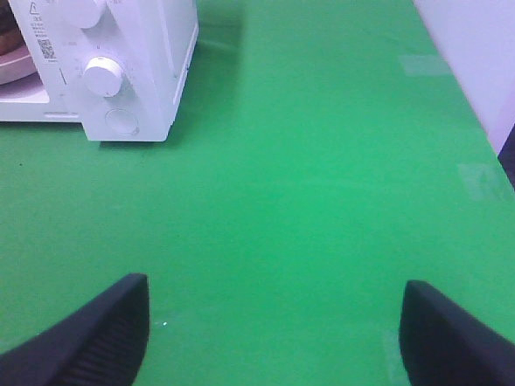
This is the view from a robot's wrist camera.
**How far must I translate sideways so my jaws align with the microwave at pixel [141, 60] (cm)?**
left: 13.1

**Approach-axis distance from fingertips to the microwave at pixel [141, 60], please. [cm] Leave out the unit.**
35.7

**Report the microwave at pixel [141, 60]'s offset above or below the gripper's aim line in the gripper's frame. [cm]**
up: 4.0

